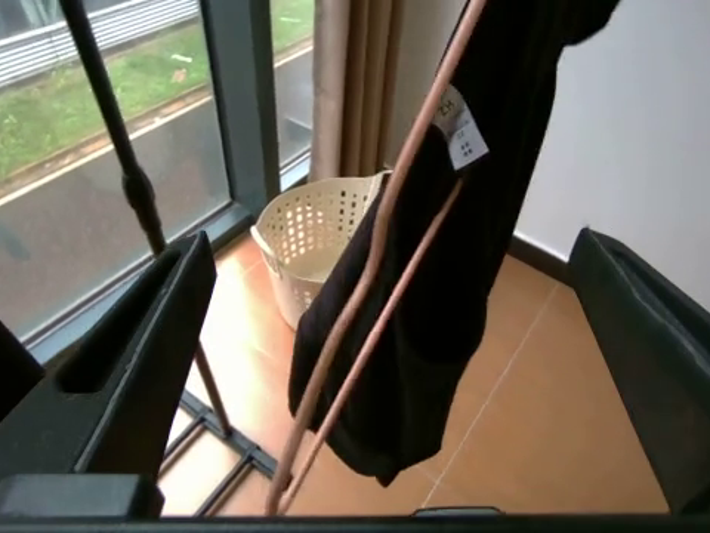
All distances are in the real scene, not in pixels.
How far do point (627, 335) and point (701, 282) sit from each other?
1483 mm

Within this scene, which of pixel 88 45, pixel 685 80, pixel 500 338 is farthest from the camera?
pixel 500 338

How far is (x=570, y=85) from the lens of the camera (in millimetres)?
1170

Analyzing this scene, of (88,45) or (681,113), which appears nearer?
(88,45)

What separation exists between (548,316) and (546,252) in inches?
8.14

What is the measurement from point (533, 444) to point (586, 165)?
752 mm

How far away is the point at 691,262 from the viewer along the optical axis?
4.220 feet

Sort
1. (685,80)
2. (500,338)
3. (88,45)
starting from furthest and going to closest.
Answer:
(500,338), (685,80), (88,45)

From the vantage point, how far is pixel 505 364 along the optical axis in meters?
1.377

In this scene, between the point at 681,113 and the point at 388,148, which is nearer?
the point at 681,113

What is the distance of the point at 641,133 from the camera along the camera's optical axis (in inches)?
45.26

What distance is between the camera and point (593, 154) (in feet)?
4.085

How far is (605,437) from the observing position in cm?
124.7

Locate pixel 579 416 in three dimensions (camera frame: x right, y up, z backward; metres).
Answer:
(0.606, -0.407, -1.282)

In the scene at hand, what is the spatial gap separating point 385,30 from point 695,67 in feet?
2.291

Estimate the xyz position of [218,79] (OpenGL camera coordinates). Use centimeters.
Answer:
(-34.7, 47.5, -121.3)

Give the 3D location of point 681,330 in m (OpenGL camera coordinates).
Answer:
(0.073, -0.014, -0.106)

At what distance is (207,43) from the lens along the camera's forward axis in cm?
114.6

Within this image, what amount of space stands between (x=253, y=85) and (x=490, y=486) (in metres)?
1.133

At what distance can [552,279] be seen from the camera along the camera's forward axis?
1621 mm

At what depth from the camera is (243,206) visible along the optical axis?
1537 mm

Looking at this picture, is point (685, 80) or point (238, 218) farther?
point (238, 218)

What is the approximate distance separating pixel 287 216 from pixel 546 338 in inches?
33.87
